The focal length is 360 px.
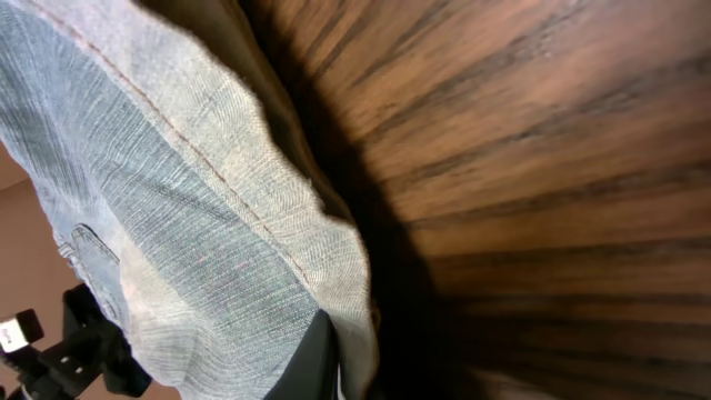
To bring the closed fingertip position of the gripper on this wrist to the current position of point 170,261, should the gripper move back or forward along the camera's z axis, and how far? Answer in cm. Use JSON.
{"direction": "forward", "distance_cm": 4.1}

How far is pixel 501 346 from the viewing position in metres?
0.072

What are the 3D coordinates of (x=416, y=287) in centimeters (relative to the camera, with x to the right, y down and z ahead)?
(1.4, 2.0, 8.1)

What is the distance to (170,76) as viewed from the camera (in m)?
0.084

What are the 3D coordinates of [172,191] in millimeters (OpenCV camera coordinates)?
(-57, -2, 114)

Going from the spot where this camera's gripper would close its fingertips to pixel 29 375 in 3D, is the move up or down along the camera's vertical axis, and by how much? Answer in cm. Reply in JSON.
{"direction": "down", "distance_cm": 16.8}

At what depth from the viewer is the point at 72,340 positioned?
449 millimetres

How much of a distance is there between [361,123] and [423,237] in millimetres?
26

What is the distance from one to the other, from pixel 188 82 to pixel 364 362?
74 mm

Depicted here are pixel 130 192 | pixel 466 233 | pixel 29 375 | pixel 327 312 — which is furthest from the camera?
pixel 29 375

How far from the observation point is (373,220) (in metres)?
0.081

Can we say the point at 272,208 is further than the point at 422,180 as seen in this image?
Yes

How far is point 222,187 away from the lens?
9.6 centimetres

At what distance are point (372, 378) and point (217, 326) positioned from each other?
0.083m

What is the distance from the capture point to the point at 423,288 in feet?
0.260

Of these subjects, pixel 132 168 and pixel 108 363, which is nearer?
pixel 132 168

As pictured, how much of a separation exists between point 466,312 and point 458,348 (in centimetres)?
1.1

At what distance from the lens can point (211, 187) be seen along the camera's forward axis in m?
0.100

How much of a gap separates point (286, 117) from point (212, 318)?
94 millimetres

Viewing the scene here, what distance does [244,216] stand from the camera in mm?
96

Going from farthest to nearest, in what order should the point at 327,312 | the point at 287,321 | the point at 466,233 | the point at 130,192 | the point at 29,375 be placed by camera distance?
the point at 29,375 > the point at 130,192 > the point at 287,321 > the point at 327,312 > the point at 466,233

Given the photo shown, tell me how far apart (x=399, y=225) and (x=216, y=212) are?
58 mm

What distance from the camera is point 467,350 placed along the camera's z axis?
0.078m

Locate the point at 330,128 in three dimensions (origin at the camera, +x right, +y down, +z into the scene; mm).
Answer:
(-5, -15, 77)

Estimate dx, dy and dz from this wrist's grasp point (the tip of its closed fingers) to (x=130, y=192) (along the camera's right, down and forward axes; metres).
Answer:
(-0.079, -0.037, 0.034)

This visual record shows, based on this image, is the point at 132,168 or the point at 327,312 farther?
the point at 132,168

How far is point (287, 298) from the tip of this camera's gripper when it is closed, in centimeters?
2.1
